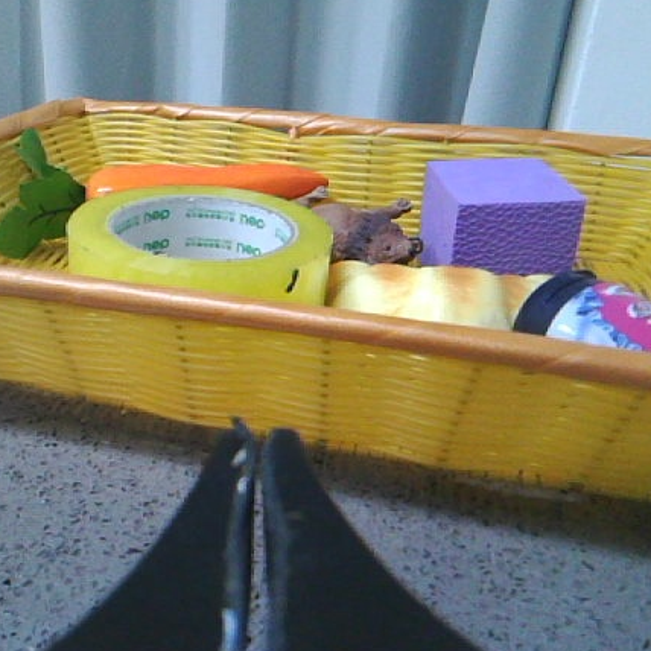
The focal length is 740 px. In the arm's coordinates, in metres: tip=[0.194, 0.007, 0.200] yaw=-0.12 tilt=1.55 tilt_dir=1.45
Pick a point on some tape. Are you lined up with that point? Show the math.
Tape: at (201, 242)
Spot straight below the gripper: below the picture
Error right in the picture ≈ -0.022 m
Error up in the picture ≈ 0.244 m
Picture right, in the arm's axes = (cos(yaw), sin(yaw)) = (cos(-0.12), sin(-0.12)) = (0.993, -0.120)
Picture up, in the arm's axes = (-sin(yaw), cos(yaw)) = (0.120, 0.993)
Move = error right · picture right + error up · picture up = -0.022 · (0.993, -0.120) + 0.244 · (0.120, 0.993) = (0.007, 0.245) m
Target = tip + move = (0.194, 0.007) + (0.007, 0.245) = (0.201, 0.252) m
Length of the move = √(0.007² + 0.245²) = 0.245 m
Lined up (within 0.02 m)? 0.245 ≥ 0.02, so no
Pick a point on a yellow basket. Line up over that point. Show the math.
Yellow basket: at (222, 342)
Spot straight below the gripper: below the picture
Error right in the picture ≈ -0.009 m
Error up in the picture ≈ 0.103 m
Picture right, in the arm's axes = (cos(yaw), sin(yaw)) = (cos(-0.12), sin(-0.12)) = (0.993, -0.120)
Picture up, in the arm's axes = (-sin(yaw), cos(yaw)) = (0.120, 0.993)
Move = error right · picture right + error up · picture up = -0.009 · (0.993, -0.120) + 0.103 · (0.120, 0.993) = (0.003, 0.103) m
Target = tip + move = (0.194, 0.007) + (0.003, 0.103) = (0.197, 0.110) m
Length of the move = √(0.003² + 0.103²) = 0.103 m
Lined up already (within 0.02 m)? 0.103 ≥ 0.02, so no
